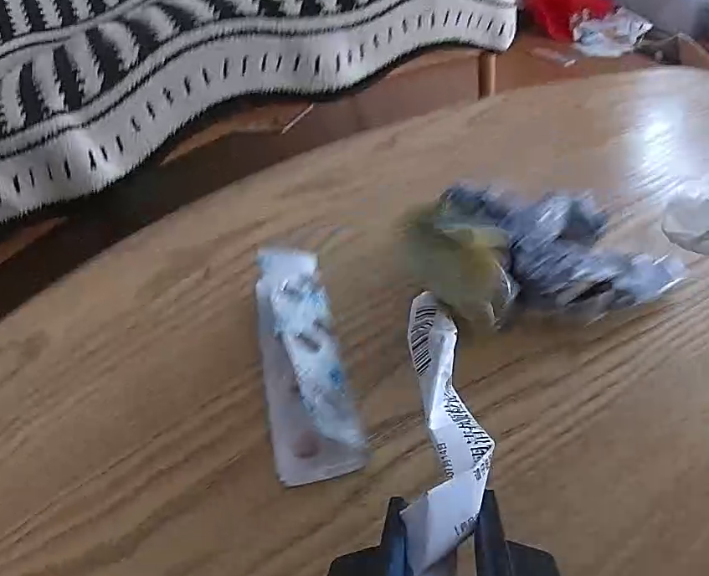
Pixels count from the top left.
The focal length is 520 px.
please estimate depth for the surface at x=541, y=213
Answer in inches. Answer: 9.1 in
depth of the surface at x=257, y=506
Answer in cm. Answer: 17.5 cm
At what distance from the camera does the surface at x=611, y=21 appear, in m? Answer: 1.907 m
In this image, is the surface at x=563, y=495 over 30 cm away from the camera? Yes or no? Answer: No
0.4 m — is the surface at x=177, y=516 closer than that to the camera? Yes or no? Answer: Yes
